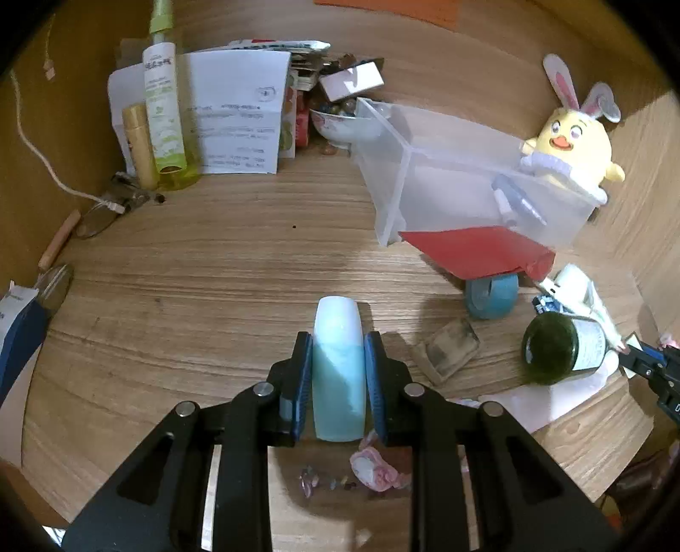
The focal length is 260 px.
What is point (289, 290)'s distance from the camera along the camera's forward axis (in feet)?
0.51

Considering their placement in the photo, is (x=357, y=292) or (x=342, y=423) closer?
(x=342, y=423)

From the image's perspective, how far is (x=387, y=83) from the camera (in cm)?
30.5

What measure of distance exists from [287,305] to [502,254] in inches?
5.15

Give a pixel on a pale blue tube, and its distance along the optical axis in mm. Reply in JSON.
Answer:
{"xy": [338, 361], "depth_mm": 104}

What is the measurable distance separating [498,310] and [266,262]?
0.15 metres

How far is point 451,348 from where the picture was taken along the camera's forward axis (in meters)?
0.12

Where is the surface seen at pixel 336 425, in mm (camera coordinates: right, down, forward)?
(-1, 61, 94)

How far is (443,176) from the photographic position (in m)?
0.15

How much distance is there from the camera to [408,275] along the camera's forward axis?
17.3 cm

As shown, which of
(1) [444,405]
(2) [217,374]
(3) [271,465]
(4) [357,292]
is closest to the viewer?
(1) [444,405]

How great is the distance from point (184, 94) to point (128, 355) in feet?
0.76

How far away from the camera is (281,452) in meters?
0.09

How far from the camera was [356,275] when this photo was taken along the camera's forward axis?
169mm

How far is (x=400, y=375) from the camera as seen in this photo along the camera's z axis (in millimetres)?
85

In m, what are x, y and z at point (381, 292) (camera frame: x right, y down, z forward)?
(0.026, 0.010, 0.161)

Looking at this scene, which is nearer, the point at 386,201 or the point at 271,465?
the point at 271,465

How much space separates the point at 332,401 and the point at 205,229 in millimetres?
163
